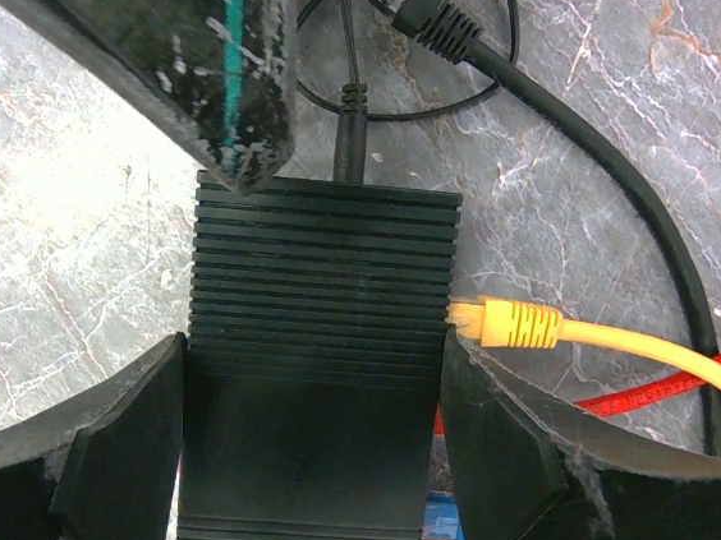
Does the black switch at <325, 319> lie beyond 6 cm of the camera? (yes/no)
yes
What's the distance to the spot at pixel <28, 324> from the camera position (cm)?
about 16.6 cm
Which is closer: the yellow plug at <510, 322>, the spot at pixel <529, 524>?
the spot at pixel <529, 524>
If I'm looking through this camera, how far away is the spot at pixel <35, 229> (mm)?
about 165 mm
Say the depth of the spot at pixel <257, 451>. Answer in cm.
about 13.9 cm
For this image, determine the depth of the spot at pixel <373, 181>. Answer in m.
about 0.169 m
